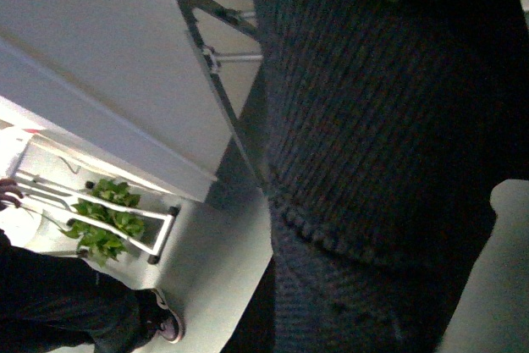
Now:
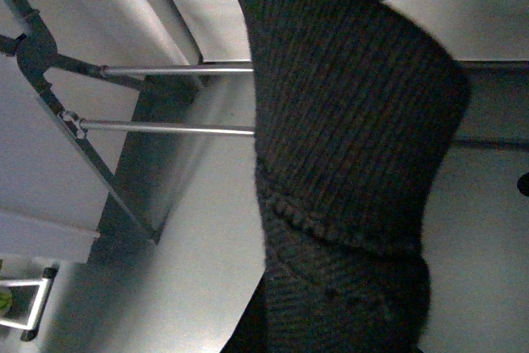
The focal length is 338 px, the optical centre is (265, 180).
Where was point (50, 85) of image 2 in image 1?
[196, 21]
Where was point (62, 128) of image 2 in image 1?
[201, 62]
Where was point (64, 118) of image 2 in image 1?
[204, 52]
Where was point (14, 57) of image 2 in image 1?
out of view
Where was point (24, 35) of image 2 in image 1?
out of view
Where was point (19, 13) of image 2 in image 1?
out of view
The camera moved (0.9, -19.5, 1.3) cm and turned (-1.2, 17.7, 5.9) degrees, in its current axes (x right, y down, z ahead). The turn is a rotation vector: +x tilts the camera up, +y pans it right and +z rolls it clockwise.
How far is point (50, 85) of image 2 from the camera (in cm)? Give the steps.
In image 1: (196, 21)
Lens distortion: small
With the camera's turn undone = (196, 21) rotated by (1.2, -17.7, -5.9) degrees = (55, 5)
Disparity in y = 5 - 85 = -80 px
Pixels from centre = 5 - 180 = -175 px
Depth = (focal length · move down - pixels from centre · move ahead) / disparity = (338 · (-19.5) - (-175) · 1.3) / (-80) = (-6591 - (-227.5)) / (-80) = -6363.5 / (-80) = 79.5 cm
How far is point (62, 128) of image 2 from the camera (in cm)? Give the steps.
In image 1: (201, 62)
Lens distortion: small
With the camera's turn undone = (201, 62) rotated by (1.2, -17.7, -5.9) degrees = (67, 53)
Disparity in y = 53 - 128 = -75 px
Pixels from centre = 53 - 180 = -127 px
Depth = (focal length · move down - pixels from centre · move ahead) / disparity = (338 · (-19.5) - (-127) · 1.3) / (-75) = (-6591 - (-165.1)) / (-75) = -6425.9 / (-75) = 85.7 cm
